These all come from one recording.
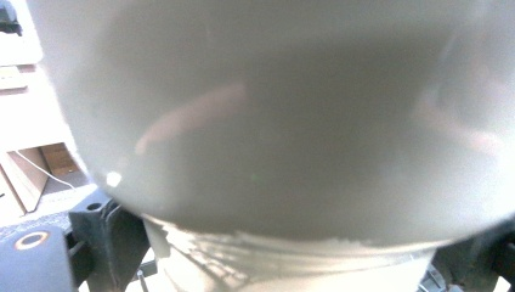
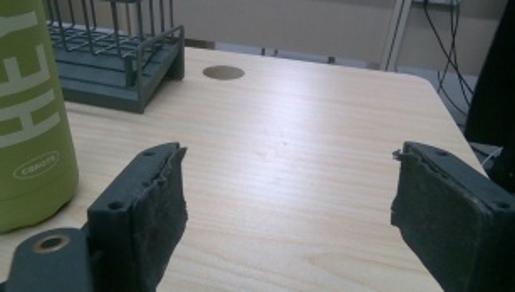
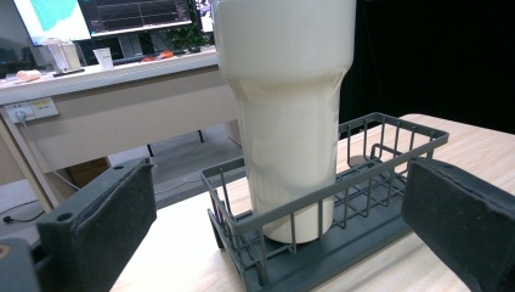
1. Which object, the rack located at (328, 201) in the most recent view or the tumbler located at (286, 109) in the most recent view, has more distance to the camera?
the rack
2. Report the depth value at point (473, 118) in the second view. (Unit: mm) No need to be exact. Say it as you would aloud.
one thousand three hundred fifty-six millimetres
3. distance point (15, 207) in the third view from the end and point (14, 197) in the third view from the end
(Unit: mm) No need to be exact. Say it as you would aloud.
eighty-three millimetres
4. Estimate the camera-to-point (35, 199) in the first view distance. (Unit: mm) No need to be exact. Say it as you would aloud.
one thousand three hundred four millimetres
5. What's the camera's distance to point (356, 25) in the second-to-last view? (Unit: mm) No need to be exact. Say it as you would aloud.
one thousand five hundred thirteen millimetres
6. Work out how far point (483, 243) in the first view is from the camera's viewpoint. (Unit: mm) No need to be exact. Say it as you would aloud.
seventy-two millimetres
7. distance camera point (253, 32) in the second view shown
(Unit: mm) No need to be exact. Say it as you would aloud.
one thousand five hundred ninety-seven millimetres
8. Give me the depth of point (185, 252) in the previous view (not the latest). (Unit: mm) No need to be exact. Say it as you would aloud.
one hundred ninety-three millimetres
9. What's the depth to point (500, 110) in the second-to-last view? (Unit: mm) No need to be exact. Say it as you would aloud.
one thousand three hundred millimetres
